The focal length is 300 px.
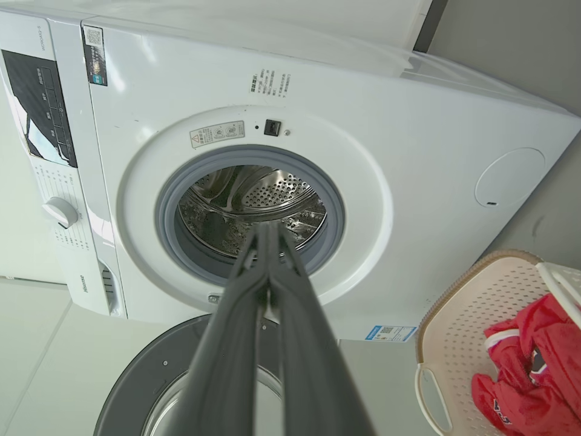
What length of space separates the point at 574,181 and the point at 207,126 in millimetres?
579

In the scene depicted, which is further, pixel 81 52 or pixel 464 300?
pixel 464 300

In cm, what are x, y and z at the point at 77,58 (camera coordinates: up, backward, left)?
(19.7, -33.8, 26.3)

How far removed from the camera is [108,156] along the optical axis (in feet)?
1.37

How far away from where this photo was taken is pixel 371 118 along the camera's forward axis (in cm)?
41.8

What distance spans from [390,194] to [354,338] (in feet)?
1.42

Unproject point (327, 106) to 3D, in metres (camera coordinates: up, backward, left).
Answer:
(0.148, -0.401, -0.048)

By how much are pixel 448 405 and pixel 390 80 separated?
527mm

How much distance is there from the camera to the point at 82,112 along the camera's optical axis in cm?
37.9

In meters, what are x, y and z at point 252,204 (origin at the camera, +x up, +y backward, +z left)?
(0.044, -0.960, 0.127)

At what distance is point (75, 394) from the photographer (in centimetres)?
103.0

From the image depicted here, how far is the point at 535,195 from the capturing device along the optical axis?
0.55 metres

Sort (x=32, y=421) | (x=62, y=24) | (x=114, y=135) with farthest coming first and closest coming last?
1. (x=32, y=421)
2. (x=114, y=135)
3. (x=62, y=24)

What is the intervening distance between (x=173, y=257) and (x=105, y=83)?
0.33m

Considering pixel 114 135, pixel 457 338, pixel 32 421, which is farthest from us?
pixel 32 421

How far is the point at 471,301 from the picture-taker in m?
0.53

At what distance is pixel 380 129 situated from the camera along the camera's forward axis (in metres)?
0.43

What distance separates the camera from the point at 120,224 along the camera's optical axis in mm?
501

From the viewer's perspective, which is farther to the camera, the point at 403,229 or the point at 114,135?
the point at 403,229

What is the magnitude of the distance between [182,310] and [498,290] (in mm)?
605

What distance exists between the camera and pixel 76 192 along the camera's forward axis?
45.6 cm

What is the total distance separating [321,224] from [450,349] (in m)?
0.34

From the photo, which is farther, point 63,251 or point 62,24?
point 63,251
